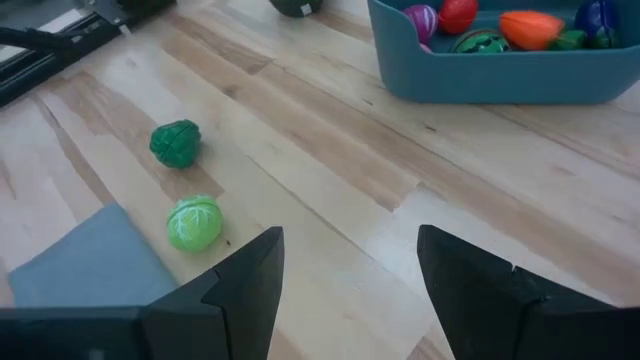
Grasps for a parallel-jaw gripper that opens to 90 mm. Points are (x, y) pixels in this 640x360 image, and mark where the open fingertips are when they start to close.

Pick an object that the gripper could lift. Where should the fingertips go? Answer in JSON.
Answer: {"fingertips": [[156, 167], [208, 129]]}

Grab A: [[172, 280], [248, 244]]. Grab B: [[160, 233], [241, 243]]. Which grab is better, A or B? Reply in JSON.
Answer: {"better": "B", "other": "misses"}

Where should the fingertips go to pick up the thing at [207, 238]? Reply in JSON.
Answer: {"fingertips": [[174, 262], [231, 201]]}

